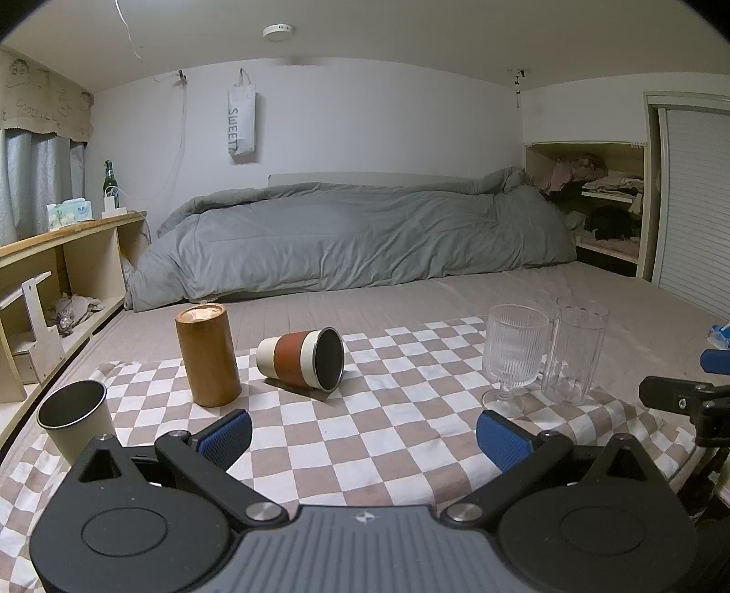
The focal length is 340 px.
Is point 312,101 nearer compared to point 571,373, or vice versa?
point 571,373

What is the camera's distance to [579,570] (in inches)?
1.46

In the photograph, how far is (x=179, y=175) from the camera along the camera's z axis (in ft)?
3.878

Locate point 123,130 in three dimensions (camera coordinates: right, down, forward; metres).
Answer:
(-1.050, -0.876, 1.006)

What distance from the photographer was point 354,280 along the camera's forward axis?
3.747ft

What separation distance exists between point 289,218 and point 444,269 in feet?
1.962

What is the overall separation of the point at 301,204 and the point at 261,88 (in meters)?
0.590

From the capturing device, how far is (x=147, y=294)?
909mm

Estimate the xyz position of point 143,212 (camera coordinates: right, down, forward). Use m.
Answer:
(-0.943, -0.510, 1.166)

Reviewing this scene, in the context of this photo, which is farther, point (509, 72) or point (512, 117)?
point (512, 117)

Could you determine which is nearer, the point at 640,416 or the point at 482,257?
the point at 640,416

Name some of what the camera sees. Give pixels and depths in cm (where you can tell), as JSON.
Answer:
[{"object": "rust-red band", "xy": [289, 360]}, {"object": "grey duvet", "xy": [356, 237], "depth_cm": 116.4}, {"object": "beige cup", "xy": [75, 418]}, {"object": "checkered cloth", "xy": [388, 434], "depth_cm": 36.1}, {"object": "stem glass", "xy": [513, 356]}, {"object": "tall brown cylinder", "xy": [208, 356], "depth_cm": 38.2}]

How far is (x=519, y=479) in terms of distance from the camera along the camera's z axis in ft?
0.235

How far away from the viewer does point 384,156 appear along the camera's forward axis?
1414mm

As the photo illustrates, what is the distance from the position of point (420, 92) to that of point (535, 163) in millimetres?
776

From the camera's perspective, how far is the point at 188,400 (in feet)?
1.353

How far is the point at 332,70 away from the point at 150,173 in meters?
0.909

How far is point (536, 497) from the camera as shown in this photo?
60mm
